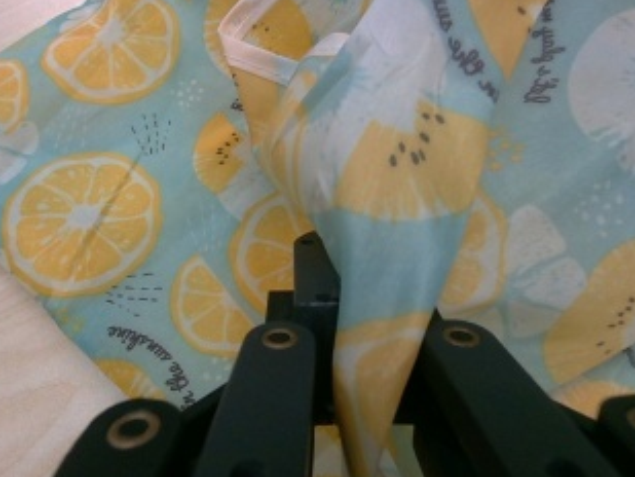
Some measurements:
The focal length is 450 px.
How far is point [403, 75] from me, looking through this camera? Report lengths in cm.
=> 8.5 cm from the camera.
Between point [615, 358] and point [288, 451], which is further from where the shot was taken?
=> I think point [615, 358].
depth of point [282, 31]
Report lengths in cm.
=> I'd estimate 17.2 cm.
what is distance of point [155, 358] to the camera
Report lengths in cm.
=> I'd say 14.5 cm.
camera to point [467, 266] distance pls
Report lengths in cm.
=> Somewhere near 12.5 cm.
